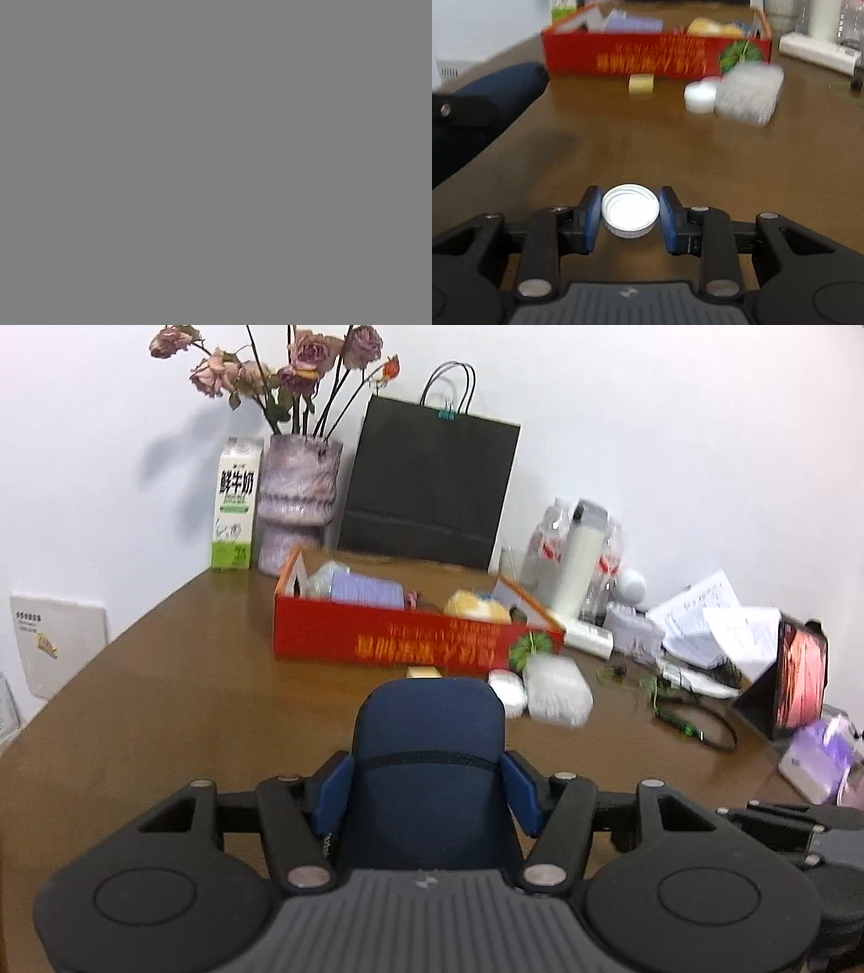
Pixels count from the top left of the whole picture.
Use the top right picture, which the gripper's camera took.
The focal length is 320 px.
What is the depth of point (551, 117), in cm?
37.7
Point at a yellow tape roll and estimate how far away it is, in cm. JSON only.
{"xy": [641, 83], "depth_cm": 41.6}
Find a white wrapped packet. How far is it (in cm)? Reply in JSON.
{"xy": [750, 96], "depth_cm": 32.8}
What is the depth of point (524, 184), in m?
0.272
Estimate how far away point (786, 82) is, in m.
0.424
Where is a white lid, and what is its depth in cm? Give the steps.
Position in the image: (700, 97)
Edge pixels: (684, 97), (715, 97)
Span in pixels = 715 - 684 = 31 px
Physical span ~ 3.7 cm
Distance = focal length * physical span / span in pixels = 320 * 3.7 / 31 = 38.2 cm
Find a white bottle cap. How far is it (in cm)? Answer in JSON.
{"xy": [630, 210], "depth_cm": 12.0}
